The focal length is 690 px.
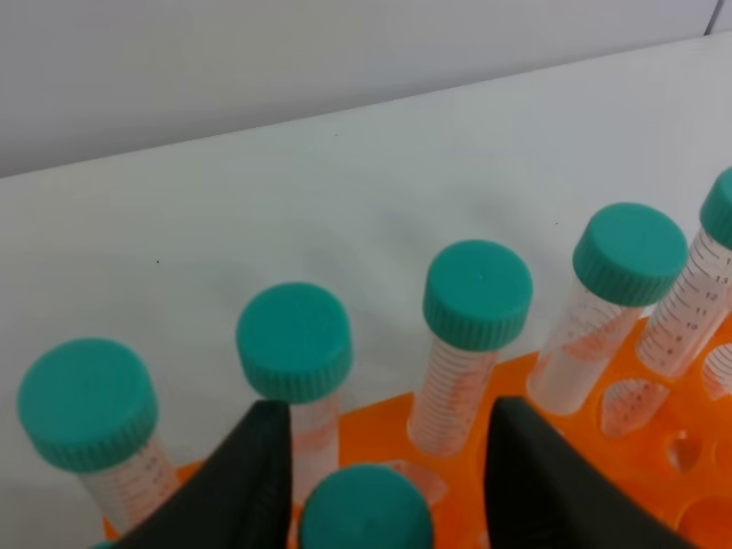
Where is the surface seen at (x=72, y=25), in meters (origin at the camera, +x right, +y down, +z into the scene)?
(-0.118, -0.100, 0.277)

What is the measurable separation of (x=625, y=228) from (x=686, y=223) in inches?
7.31

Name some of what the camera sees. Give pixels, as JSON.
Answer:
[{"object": "test tube", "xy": [366, 512]}]

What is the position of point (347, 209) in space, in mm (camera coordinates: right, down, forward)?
(-11, -30, 300)

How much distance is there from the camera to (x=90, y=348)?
0.113 m

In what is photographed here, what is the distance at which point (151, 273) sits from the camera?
27.1cm

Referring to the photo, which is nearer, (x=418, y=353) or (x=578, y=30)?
(x=418, y=353)

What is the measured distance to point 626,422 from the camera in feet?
0.713

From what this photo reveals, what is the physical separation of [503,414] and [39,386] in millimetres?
73

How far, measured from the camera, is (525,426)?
10.7cm

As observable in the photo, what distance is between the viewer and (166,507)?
87mm

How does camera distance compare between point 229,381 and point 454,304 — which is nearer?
point 454,304

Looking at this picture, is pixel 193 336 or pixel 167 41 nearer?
pixel 193 336

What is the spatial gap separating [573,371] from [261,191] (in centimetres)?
17.7

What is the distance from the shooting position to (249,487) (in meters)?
0.092

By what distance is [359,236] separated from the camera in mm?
290

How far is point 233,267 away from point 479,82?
6.87 inches

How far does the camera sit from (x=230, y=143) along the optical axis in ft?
1.060
